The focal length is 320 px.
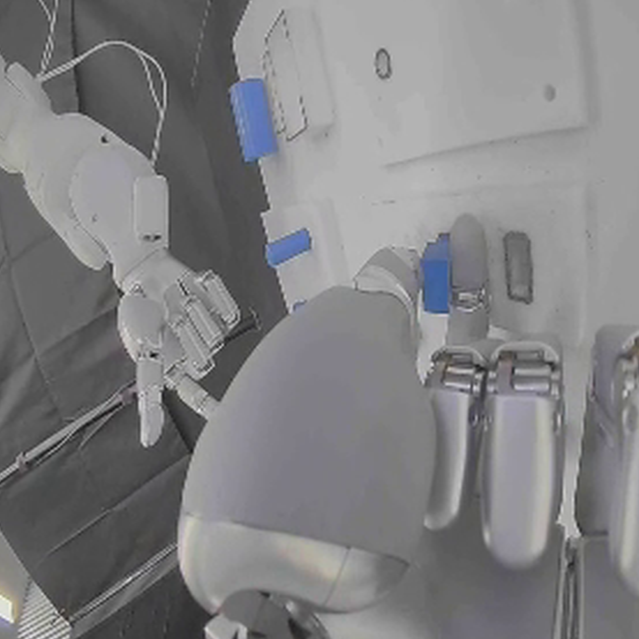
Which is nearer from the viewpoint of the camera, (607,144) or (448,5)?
(607,144)

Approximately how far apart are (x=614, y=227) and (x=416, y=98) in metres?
0.095

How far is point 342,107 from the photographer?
18.5 centimetres

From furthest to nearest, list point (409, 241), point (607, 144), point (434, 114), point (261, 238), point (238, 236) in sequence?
point (238, 236) → point (261, 238) → point (409, 241) → point (434, 114) → point (607, 144)

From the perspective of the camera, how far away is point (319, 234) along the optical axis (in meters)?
0.249

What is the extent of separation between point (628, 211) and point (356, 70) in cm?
14.4

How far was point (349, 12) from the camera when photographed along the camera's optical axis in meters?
0.142

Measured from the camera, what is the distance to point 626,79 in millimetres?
52

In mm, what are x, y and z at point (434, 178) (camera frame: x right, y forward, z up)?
(55, 140, 56)

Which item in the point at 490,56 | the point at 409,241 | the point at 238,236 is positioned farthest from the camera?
the point at 238,236

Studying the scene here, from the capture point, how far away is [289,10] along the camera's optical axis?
0.570 feet

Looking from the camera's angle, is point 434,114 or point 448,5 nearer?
point 448,5

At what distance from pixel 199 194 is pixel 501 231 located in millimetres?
1055

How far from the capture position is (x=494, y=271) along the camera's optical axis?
118 mm

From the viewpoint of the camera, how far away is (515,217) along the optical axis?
10.0cm

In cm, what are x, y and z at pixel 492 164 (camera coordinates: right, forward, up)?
(6.9, 10.9, 5.2)

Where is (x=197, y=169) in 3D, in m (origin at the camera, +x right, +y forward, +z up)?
(-0.421, 0.986, 0.388)

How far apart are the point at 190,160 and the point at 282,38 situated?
36.55 inches

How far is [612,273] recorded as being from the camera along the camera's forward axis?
7.7 centimetres

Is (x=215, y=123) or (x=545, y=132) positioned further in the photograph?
(x=215, y=123)

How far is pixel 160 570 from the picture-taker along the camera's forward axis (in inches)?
39.14

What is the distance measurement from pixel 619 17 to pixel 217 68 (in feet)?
1.765

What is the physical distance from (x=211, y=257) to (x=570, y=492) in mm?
1068
